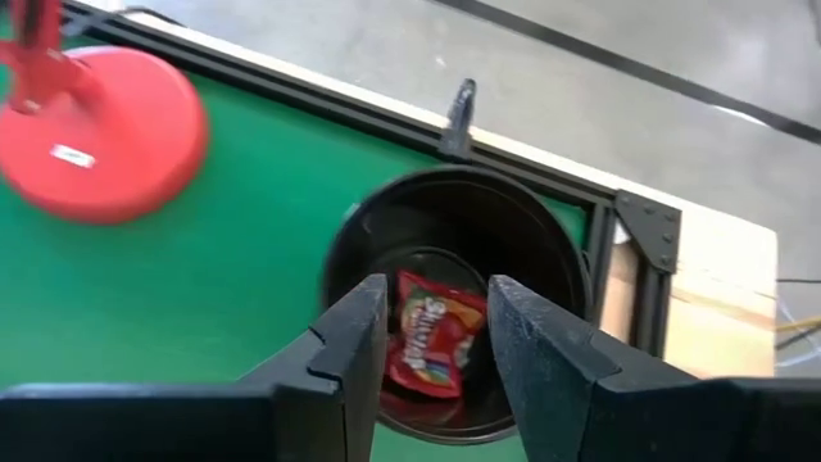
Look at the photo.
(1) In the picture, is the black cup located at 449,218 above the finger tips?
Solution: yes
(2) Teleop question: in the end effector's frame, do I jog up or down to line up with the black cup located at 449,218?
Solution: down
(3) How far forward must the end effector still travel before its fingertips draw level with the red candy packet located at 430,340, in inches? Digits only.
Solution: 6.1
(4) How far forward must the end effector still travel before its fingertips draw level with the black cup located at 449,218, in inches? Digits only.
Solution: 7.4
